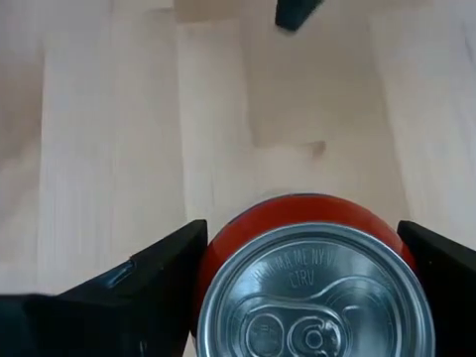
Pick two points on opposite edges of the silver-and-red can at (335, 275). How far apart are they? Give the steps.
True size ~ 5.4 cm
Edges: (199, 275), (416, 275)
Size in pixels = 416 - 199 = 217 px
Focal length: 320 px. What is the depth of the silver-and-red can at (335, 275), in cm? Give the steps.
Distance from the camera = focal length * true size / size in pixels = 320 * 5.4 / 217 = 8.0 cm
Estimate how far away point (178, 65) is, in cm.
23.1
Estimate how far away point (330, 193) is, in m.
0.210
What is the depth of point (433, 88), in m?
0.227
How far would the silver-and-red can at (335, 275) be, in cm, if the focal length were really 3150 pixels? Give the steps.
Distance from the camera = focal length * true size / size in pixels = 3150 * 5.4 / 217 = 78.4 cm
